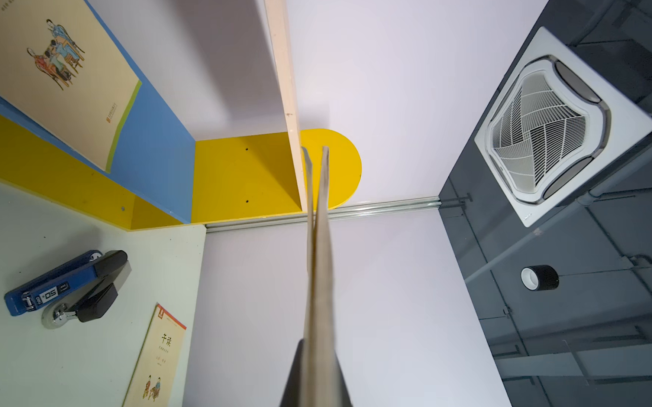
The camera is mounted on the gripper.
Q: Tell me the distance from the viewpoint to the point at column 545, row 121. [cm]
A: Around 160.0 cm.
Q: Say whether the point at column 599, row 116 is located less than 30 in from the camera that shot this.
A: Nope.
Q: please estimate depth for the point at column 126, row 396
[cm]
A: Around 49.5 cm.
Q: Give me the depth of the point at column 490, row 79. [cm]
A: Around 62.6 cm.
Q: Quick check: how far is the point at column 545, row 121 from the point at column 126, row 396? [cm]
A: Around 224.0 cm.
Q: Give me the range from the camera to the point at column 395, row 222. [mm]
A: Around 980 mm.
